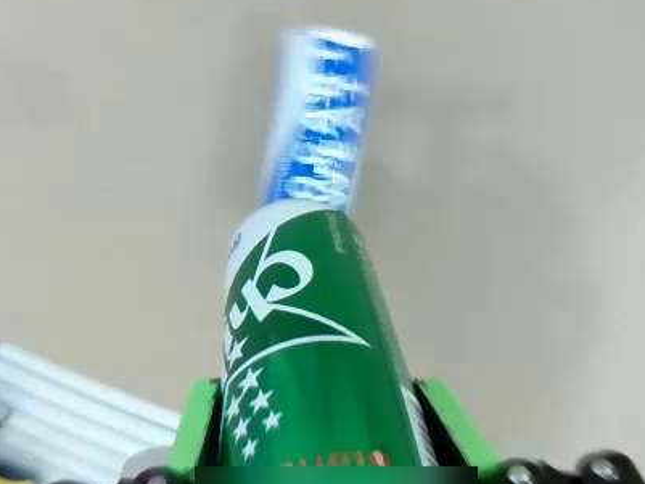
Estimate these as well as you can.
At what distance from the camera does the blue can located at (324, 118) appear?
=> 33.1 cm
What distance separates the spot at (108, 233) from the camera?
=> 39.6 cm
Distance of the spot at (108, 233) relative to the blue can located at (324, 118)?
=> 17.9 cm
